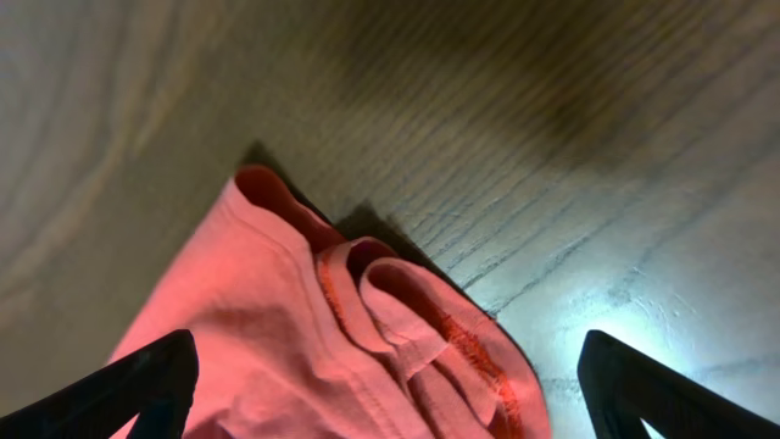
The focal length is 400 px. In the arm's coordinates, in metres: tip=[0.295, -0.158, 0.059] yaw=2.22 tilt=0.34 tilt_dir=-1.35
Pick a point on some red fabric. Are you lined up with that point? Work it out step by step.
Red fabric: at (350, 351)
Where the gripper would land: (442, 255)
Gap right in the picture: about -0.031 m
Gap up in the picture: about -0.036 m
Picture right, in the arm's axes = (cos(yaw), sin(yaw)) = (cos(2.22), sin(2.22)) = (-0.605, 0.797)
Picture up, in the arm's axes = (-sin(yaw), cos(yaw)) = (-0.797, -0.605)
Move = gap right * picture right + gap up * picture up = -0.031 * (-0.605, 0.797) + (-0.036) * (-0.797, -0.605) = (0.047, -0.003) m
New position = tip + move = (0.295, -0.158) + (0.047, -0.003) = (0.342, -0.161) m
Distance to move = sqrt(0.047^2 + (-0.003)^2) = 0.047 m
Lined up (within 0.02 m)? 0.047 >= 0.02, so no
